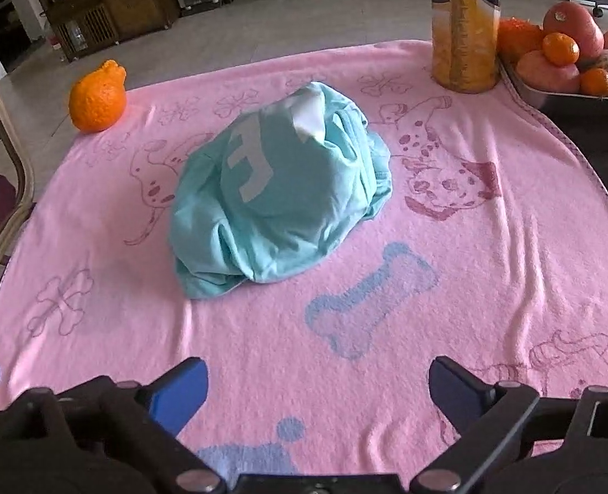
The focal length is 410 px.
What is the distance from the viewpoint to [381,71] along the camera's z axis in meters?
0.527

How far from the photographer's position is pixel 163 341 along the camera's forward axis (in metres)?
0.324

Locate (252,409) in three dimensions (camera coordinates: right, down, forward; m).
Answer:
(-0.038, 0.116, 0.275)

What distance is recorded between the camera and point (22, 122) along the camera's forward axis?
1.763 m

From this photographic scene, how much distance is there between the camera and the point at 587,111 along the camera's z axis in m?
0.394

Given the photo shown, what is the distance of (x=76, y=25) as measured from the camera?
1945 mm

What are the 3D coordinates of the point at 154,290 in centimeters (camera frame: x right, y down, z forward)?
(-13.8, 3.9, 36.0)

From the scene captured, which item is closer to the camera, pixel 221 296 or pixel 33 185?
pixel 221 296

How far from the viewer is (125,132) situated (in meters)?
0.558

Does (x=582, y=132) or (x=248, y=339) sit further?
(x=582, y=132)

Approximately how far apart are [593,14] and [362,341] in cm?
222.5

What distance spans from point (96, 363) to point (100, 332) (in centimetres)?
3.2

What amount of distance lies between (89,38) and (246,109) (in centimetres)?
223.5

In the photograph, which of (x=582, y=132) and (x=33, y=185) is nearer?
(x=582, y=132)

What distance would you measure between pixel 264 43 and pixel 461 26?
1375 mm

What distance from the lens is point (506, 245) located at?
1.044ft

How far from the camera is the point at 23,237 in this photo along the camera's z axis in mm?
462

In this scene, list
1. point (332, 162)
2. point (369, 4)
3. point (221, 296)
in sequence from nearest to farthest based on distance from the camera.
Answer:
point (332, 162) < point (221, 296) < point (369, 4)

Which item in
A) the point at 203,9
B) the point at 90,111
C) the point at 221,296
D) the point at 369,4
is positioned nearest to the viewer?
the point at 221,296

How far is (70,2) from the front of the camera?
181.7cm

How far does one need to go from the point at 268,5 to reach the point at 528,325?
2190 mm

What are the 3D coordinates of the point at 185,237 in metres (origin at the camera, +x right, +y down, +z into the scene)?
(-0.099, -0.009, 0.336)
